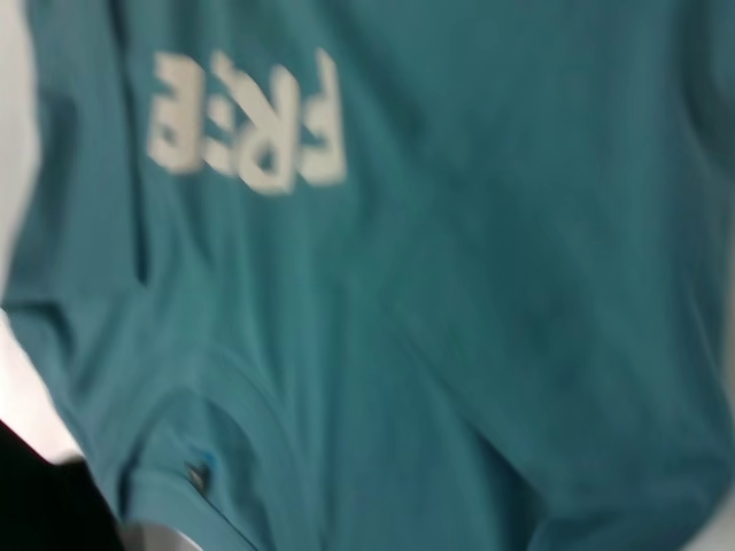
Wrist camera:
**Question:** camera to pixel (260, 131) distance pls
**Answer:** Its depth is about 32.1 centimetres.

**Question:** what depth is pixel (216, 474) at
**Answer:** Depth: 34.1 centimetres.

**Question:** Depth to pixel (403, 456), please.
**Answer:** It's 26.2 centimetres away.

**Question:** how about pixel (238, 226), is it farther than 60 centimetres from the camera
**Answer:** no

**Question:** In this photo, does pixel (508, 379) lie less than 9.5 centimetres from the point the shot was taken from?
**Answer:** no

